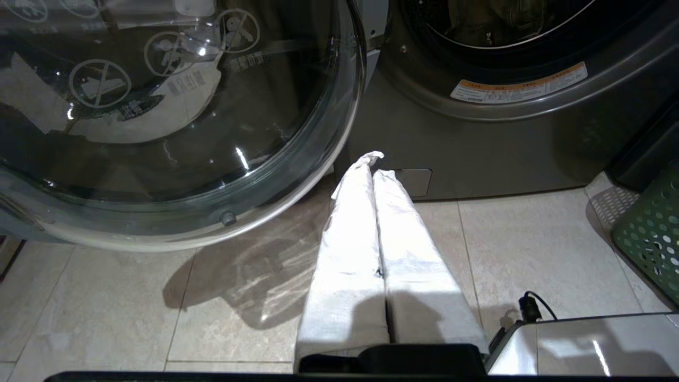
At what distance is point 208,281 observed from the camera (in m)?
0.843

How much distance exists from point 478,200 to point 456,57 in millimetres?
417

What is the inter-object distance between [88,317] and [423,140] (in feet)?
2.873

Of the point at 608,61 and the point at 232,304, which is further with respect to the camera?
the point at 232,304

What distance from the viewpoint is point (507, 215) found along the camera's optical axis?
34.89 inches

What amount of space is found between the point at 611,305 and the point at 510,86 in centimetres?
52.8

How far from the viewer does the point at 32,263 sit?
0.897 meters

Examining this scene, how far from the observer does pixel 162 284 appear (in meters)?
0.847

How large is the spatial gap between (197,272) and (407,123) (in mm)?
617

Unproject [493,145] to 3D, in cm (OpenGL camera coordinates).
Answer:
(33.1, 10.9, -73.9)

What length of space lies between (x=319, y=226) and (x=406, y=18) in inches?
21.03

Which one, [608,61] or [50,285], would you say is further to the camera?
[50,285]

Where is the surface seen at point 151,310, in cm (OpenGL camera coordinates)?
(-44.4, -27.2, -81.2)

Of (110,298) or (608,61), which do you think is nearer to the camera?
(608,61)

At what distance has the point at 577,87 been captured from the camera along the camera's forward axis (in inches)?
25.55

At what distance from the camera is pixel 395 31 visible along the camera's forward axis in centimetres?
56.5

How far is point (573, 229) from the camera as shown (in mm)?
849

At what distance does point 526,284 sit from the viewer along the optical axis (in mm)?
781

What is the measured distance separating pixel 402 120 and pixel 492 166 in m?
0.270

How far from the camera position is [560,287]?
77.2 cm

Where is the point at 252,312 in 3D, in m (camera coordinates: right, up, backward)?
(-0.201, -0.270, -0.794)
